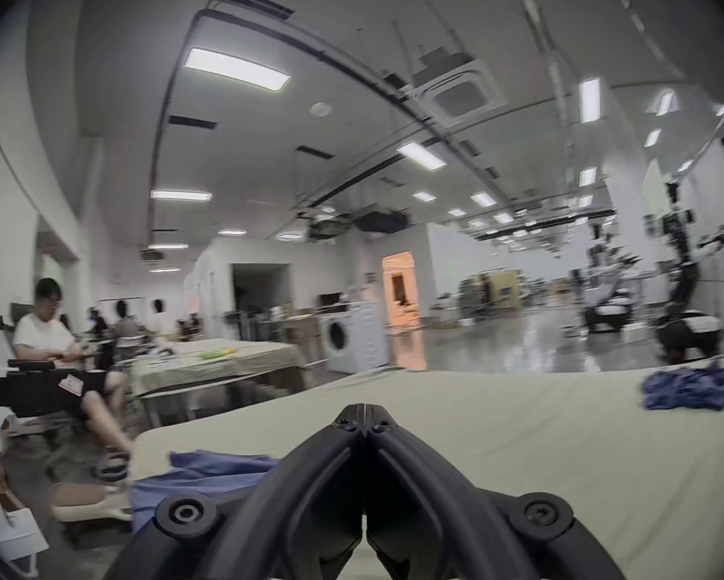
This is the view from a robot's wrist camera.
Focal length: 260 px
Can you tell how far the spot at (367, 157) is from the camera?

531 centimeters.

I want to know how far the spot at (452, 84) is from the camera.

240 centimeters.

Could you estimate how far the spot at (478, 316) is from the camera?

628 centimeters.

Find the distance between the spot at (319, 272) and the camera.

757 centimeters.

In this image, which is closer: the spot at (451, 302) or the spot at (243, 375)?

The spot at (243, 375).

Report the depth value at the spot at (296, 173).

562 centimeters.

